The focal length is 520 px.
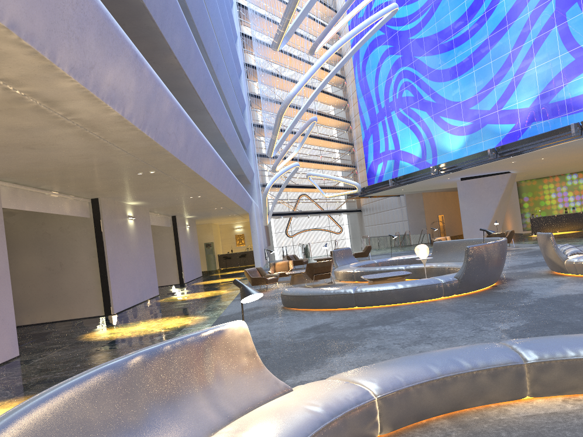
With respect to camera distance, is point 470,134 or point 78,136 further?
point 470,134

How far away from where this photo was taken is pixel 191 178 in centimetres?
1367

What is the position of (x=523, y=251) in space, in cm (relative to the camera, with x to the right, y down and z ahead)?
(898, 127, 2009)

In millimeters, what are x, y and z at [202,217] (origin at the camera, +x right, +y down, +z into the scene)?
(-5257, -30, 30773)

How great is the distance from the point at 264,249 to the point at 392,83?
14998 millimetres

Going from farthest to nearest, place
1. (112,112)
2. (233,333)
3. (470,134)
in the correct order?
1. (470,134)
2. (112,112)
3. (233,333)

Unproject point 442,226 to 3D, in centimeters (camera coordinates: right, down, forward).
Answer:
(1404, 77, 4814)

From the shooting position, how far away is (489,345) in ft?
14.7

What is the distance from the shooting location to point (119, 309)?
15530mm

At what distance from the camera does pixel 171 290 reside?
72.7 ft

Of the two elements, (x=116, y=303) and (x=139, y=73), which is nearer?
(x=139, y=73)

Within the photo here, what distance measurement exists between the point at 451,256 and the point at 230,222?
93.0ft

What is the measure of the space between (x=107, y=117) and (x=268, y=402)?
473cm

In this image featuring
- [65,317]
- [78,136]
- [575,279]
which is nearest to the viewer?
[78,136]

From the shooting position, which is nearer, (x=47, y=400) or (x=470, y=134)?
(x=47, y=400)

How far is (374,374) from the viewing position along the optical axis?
4.02 meters

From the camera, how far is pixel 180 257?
84.7 feet

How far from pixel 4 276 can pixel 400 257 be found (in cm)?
1336

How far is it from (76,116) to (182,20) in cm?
572

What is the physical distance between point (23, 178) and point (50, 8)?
22.8 feet

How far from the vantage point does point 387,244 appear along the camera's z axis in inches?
2047

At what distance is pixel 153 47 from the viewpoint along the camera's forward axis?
13.1 metres

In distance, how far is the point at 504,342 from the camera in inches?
181
